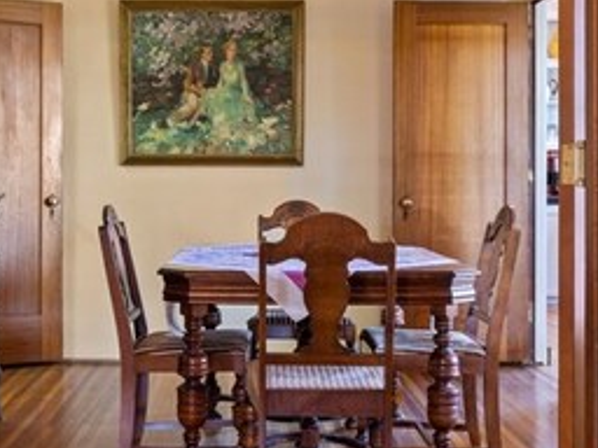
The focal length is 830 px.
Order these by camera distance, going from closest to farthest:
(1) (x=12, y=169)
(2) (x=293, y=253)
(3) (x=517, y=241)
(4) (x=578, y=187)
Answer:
(4) (x=578, y=187) < (2) (x=293, y=253) < (3) (x=517, y=241) < (1) (x=12, y=169)

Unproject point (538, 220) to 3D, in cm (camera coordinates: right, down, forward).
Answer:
(139, -3, 494)

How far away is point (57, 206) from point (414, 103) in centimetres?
215

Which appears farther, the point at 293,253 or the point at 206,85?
the point at 206,85

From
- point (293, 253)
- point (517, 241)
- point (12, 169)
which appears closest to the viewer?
point (293, 253)

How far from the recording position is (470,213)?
4812mm

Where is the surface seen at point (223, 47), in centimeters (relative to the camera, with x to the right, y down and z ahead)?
(-45, -104, 482)

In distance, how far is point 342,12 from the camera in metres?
4.88

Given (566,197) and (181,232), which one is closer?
(566,197)

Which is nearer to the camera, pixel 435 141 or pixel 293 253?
pixel 293 253

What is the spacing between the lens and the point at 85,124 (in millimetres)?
4829

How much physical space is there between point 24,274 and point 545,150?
3.14 m

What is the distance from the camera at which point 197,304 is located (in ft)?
8.71

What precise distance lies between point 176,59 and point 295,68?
0.71m

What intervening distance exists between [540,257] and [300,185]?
4.83 ft

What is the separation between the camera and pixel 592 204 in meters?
1.77

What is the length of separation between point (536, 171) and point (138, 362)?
2.91m

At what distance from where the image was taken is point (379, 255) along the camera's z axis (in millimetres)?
2357

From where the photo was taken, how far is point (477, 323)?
3.49 m

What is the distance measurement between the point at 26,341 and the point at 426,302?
9.15 feet

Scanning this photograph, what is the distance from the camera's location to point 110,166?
4.85 meters

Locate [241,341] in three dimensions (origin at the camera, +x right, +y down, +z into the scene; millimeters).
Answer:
(-215, 431, 3043)

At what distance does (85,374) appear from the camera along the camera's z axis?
4.57m
